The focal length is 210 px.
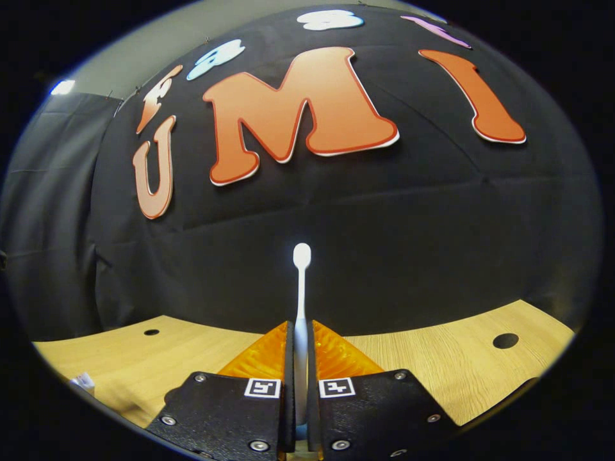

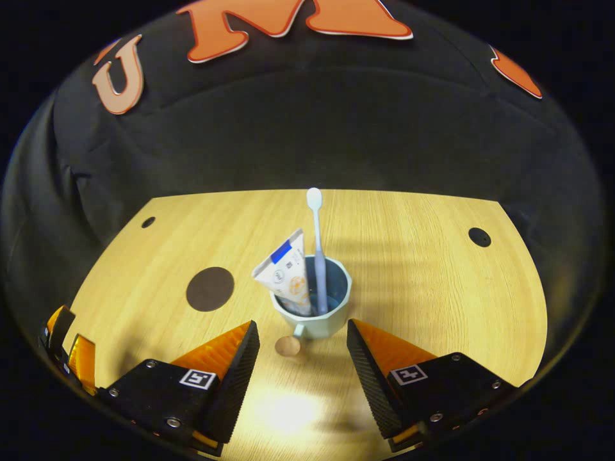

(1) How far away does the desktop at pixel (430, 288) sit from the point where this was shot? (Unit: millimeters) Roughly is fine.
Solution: 246
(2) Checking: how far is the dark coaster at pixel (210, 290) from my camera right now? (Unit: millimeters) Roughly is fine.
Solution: 290
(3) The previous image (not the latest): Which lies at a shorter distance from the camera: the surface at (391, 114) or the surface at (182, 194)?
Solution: surface at (391, 114)
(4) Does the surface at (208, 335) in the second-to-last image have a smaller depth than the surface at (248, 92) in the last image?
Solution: No
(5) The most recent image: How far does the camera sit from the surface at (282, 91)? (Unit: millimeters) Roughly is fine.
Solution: 269
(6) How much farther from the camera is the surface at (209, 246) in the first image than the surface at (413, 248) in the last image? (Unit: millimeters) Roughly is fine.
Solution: 118
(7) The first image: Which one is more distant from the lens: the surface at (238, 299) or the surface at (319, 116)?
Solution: surface at (238, 299)
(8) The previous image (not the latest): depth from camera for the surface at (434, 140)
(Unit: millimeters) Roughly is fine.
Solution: 256
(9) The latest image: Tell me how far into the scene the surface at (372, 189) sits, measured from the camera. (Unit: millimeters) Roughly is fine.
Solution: 440
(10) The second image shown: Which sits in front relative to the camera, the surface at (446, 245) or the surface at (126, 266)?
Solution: surface at (446, 245)
